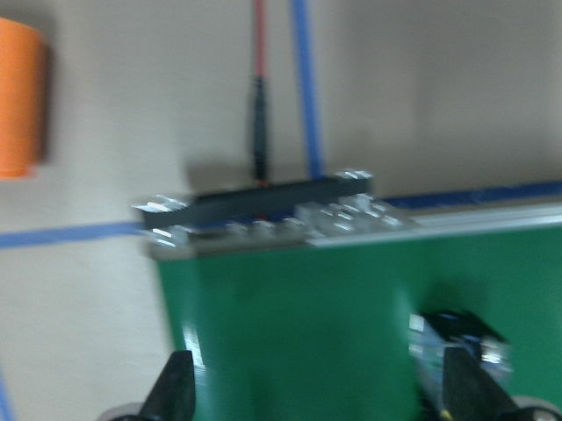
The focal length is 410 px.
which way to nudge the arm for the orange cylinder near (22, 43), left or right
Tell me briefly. With respect to the fingers, the orange cylinder near (22, 43) is located on the left.
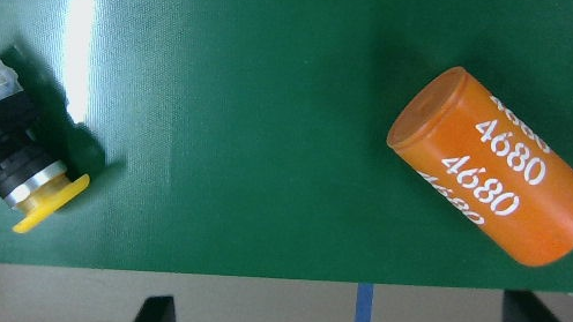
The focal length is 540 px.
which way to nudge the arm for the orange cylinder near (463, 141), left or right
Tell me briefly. With respect to the fingers, the orange cylinder near (463, 141) is located on the right.
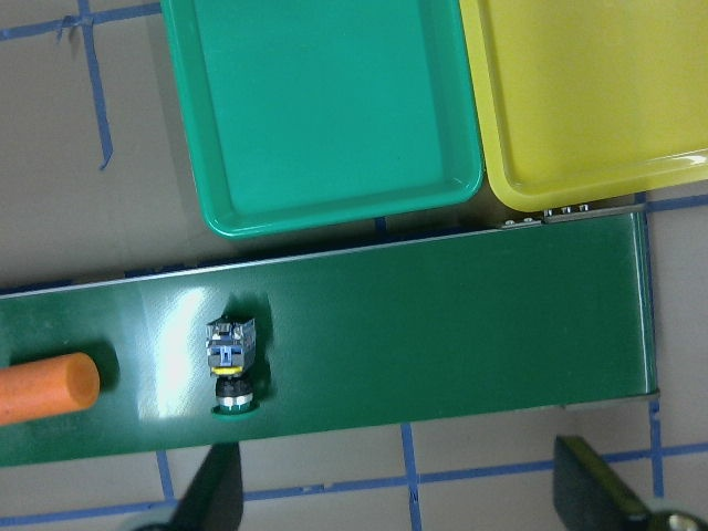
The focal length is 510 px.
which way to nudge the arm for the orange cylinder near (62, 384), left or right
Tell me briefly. With respect to the fingers, the orange cylinder near (62, 384) is located on the left.
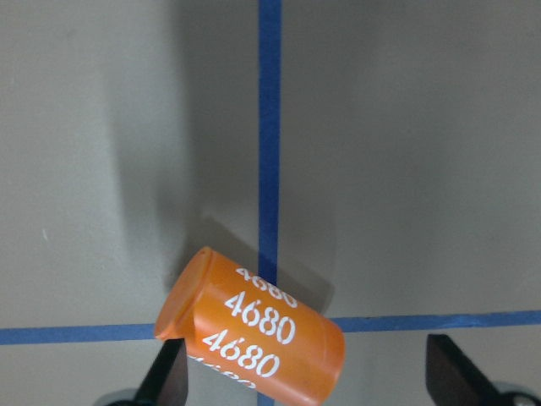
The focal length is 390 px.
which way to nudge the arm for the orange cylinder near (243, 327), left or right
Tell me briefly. With respect to the fingers, the orange cylinder near (243, 327) is located on the left.
